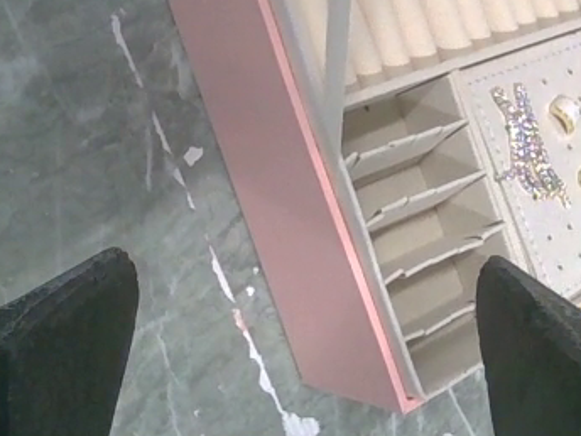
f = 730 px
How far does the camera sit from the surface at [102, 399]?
5.1 in.
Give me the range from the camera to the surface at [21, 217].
10.6 in.
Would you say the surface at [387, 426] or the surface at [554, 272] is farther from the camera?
The surface at [387, 426].
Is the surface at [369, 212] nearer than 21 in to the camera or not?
Yes.
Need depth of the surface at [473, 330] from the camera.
10.4 in.
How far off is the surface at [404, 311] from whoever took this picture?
10.5 in.
